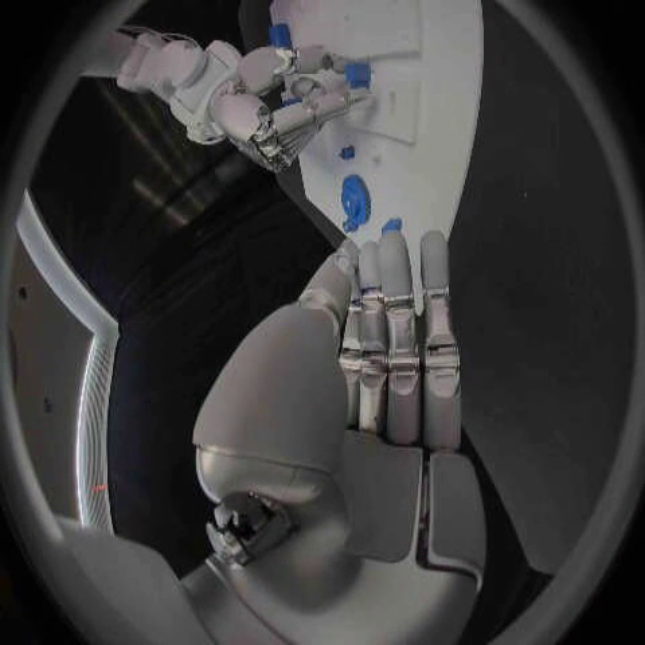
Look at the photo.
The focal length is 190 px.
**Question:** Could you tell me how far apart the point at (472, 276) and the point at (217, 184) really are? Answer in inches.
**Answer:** Approximately 55.5in.

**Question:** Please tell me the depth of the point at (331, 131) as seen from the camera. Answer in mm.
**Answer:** Approximately 211mm.

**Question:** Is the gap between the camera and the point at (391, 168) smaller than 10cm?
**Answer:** No.

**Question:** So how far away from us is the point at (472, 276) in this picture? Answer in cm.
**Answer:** Approximately 13.3cm.

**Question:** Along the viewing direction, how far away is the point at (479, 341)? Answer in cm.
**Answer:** Approximately 15.0cm.

